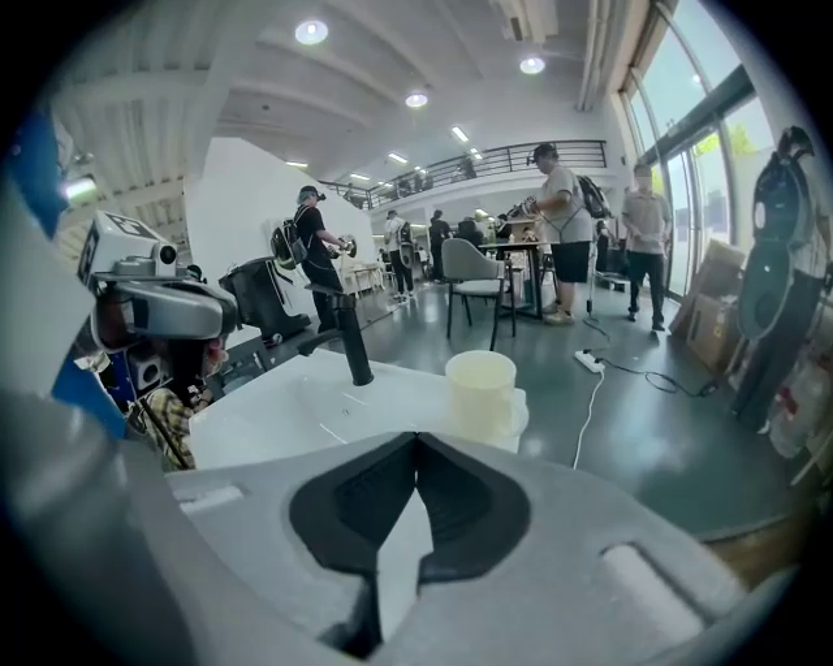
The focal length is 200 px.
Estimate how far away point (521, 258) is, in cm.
274.1
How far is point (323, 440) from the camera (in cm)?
29.1
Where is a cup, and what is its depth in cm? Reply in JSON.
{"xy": [480, 397], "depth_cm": 20.1}
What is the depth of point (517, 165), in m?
3.960
